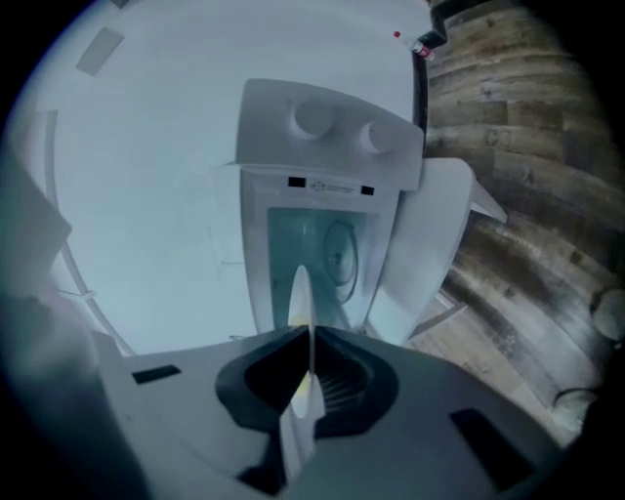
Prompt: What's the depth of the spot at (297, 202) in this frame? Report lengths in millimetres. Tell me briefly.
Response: It's about 171 millimetres away.

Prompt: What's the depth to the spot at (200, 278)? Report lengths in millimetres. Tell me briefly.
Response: It's about 533 millimetres away.

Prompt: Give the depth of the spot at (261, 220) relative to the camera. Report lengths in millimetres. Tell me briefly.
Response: It's about 167 millimetres away.

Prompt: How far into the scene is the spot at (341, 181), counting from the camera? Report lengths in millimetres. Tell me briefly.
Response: 169 millimetres or so.

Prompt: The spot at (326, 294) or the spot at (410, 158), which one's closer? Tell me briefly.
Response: The spot at (410, 158), by the look of it.

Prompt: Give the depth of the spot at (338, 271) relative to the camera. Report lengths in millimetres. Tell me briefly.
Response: Maybe 383 millimetres.

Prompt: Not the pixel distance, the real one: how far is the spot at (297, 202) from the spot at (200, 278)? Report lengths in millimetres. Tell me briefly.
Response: Just about 612 millimetres.

